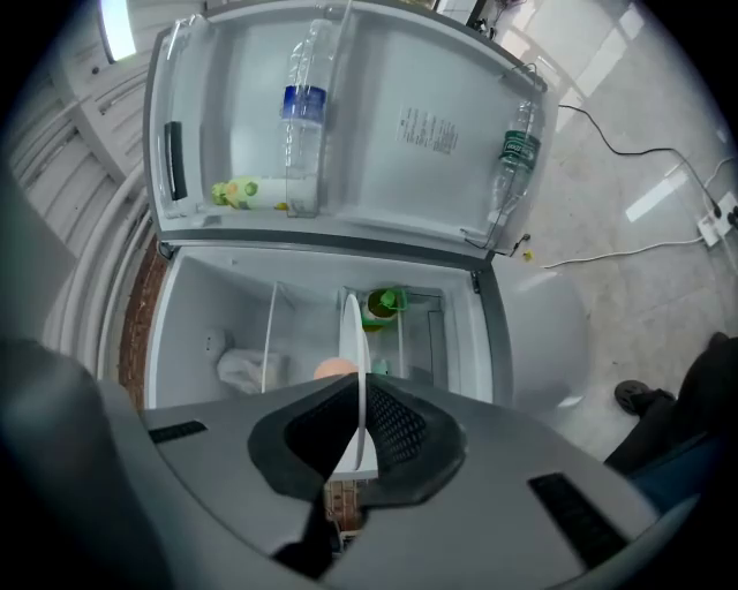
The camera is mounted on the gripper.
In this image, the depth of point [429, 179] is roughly 10.5 inches.
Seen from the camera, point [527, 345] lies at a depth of 13.2 inches.
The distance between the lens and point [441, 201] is 11.4 inches.
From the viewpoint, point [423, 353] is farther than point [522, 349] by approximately 6.3 inches.
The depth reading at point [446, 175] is 10.4 inches.
